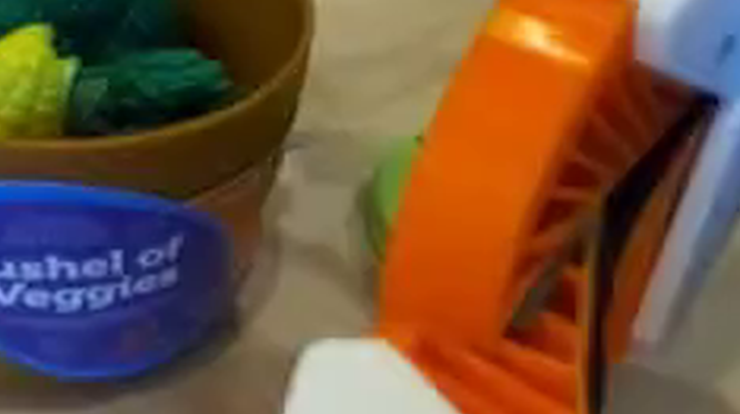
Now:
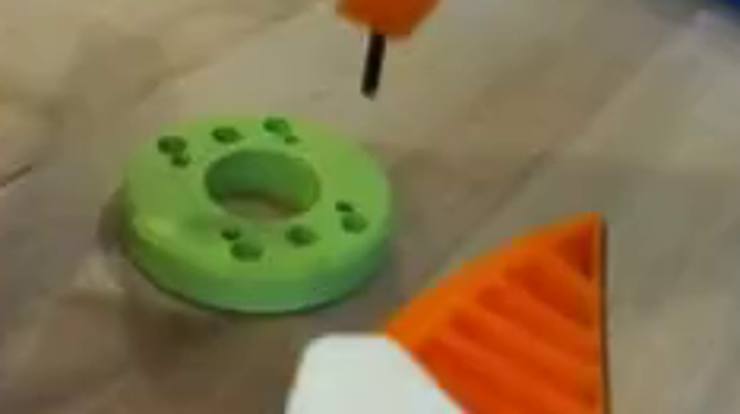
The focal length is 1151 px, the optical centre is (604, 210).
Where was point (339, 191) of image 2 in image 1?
hidden
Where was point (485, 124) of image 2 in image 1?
hidden
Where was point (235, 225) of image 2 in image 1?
hidden
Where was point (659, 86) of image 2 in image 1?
out of view
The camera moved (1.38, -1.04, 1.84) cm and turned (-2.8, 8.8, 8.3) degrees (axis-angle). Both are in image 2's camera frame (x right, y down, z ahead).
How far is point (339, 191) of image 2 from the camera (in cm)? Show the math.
Same point in image 1: hidden, so can't triangulate
Estimated depth ≈ 39.6 cm
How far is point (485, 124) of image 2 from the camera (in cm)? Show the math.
Same point in image 1: hidden, so can't triangulate
Estimated depth ≈ 48.5 cm
